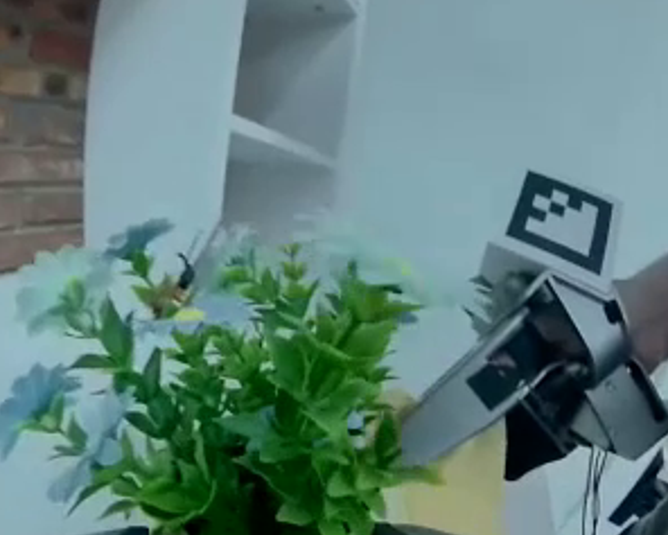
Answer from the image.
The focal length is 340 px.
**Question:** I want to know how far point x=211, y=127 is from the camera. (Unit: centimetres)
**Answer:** 30.3

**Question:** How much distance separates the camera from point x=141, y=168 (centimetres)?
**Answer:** 34.1

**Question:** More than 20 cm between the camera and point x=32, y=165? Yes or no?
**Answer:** Yes.

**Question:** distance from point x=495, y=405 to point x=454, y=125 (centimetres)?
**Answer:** 44.4

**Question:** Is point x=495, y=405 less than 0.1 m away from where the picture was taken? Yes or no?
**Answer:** No.

